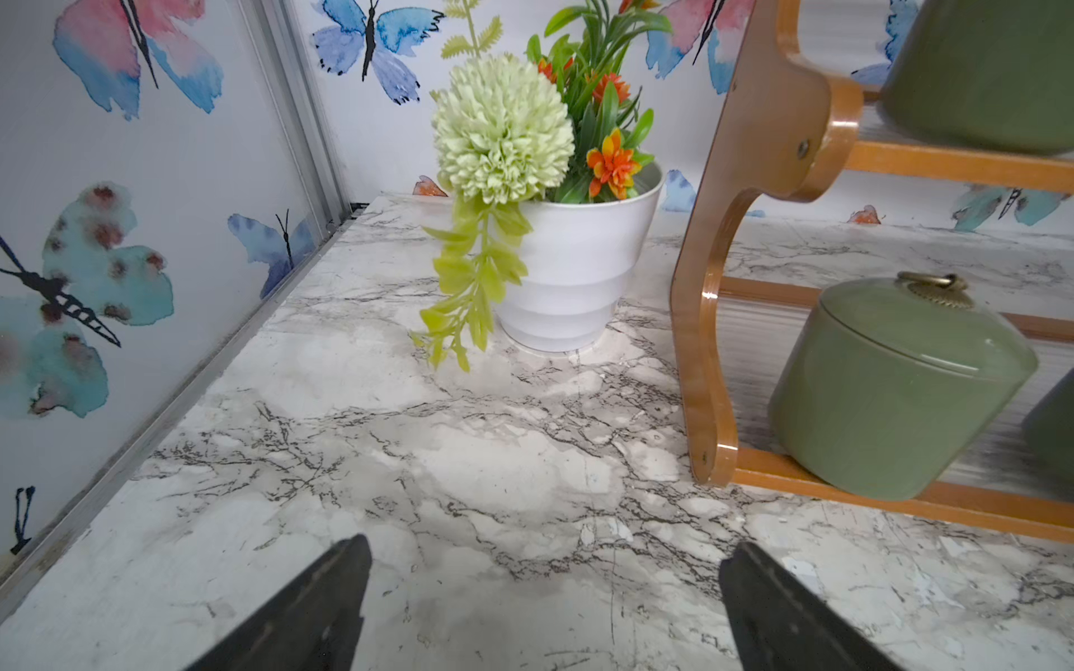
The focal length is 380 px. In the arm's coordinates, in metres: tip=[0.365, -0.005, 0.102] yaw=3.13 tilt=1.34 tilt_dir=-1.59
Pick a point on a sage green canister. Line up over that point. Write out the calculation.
Sage green canister: pixel (908, 364)
Where the gripper would land: (533, 658)
Error right in the image: about 0.139 m
Error up in the image: about 0.065 m
Image right, in the arm's axes = (cos(yaw), sin(yaw)) = (cos(3.13), sin(3.13)) = (-1.000, 0.012)
Image up, in the arm's axes = (-sin(yaw), cos(yaw)) = (-0.012, -1.000)
Move = error right * image right + error up * image up = 0.139 * (-1.000, 0.012) + 0.065 * (-0.012, -1.000) = (-0.140, -0.063) m
Goal = tip + move = (0.365, -0.005) + (-0.140, -0.063) = (0.225, -0.068) m
Distance to move = sqrt((-0.140)^2 + (-0.063)^2) = 0.154 m
Lined up before the move (within 0.02 m)? 0.154 >= 0.02, so no
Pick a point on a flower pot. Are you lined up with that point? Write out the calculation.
Flower pot: pixel (579, 253)
Where the gripper would land: (533, 658)
Error right in the image: about 0.021 m
Error up in the image: about 0.150 m
Image right, in the arm's axes = (cos(yaw), sin(yaw)) = (cos(3.13), sin(3.13)) = (-1.000, 0.012)
Image up, in the arm's axes = (-sin(yaw), cos(yaw)) = (-0.012, -1.000)
Move = error right * image right + error up * image up = 0.021 * (-1.000, 0.012) + 0.150 * (-0.012, -1.000) = (-0.023, -0.150) m
Goal = tip + move = (0.365, -0.005) + (-0.023, -0.150) = (0.342, -0.155) m
Distance to move = sqrt((-0.023)^2 + (-0.150)^2) = 0.152 m
Lined up (within 0.02 m)? 0.152 >= 0.02, so no
